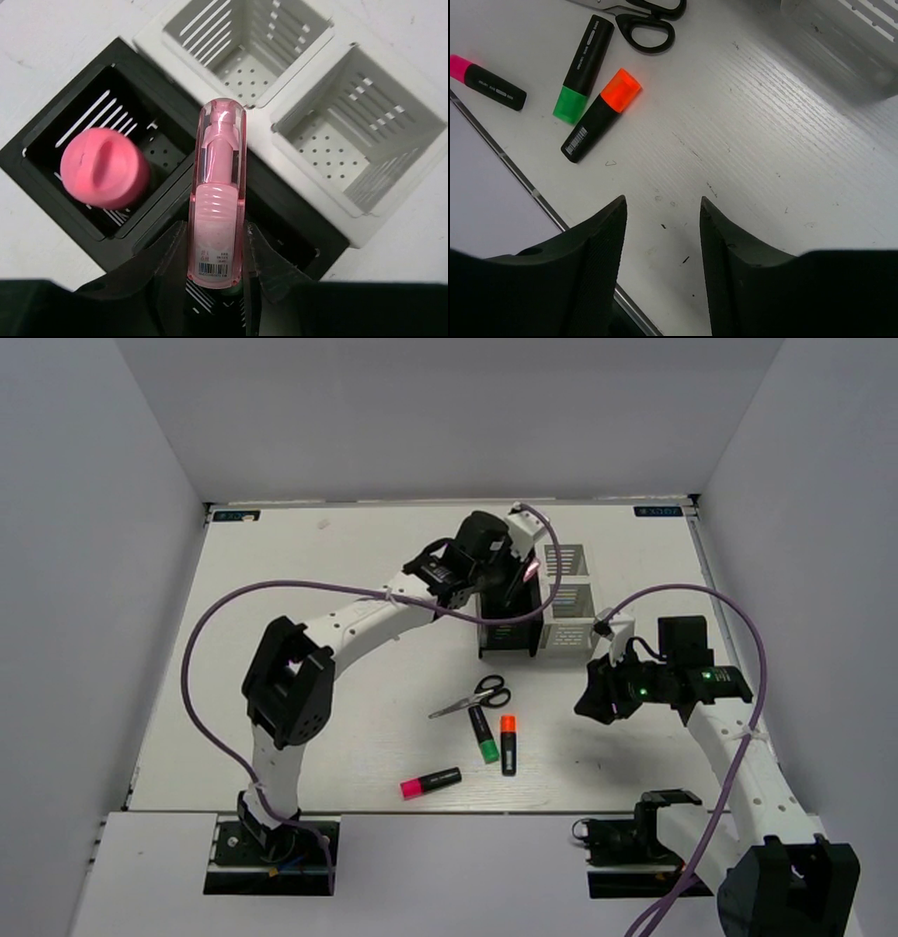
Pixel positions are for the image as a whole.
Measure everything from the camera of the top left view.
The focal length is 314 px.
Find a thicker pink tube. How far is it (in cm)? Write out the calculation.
Pixel: (104, 167)
Endpoints: (72, 139), (135, 202)
Size in pixels = √((135 − 72)² + (202 − 139)²) = 89 px
Actual size ≈ 4.6 cm
Depth = focal length × actual size ÷ size in pixels = 314 × 4.6 ÷ 89 = 16.2 cm
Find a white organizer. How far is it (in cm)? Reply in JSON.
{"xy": [306, 73], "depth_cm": 18.8}
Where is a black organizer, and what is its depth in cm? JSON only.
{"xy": [54, 102], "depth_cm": 18.7}
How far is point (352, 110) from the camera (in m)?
0.249
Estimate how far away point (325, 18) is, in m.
0.194
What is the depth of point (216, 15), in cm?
22.7
